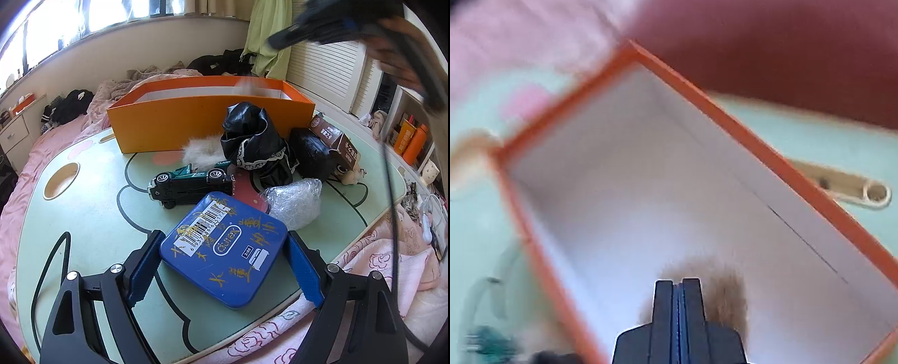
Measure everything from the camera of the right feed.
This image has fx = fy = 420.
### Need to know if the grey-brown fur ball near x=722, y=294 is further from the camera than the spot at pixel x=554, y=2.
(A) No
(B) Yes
A

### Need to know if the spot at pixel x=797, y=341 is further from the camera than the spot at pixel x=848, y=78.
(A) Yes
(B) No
B

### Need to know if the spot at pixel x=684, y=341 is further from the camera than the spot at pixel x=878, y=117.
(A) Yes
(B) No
B

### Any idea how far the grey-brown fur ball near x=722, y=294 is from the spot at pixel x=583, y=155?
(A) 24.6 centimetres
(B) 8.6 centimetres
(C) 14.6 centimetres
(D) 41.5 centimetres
C

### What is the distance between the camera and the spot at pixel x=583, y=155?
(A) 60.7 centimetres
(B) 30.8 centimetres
B

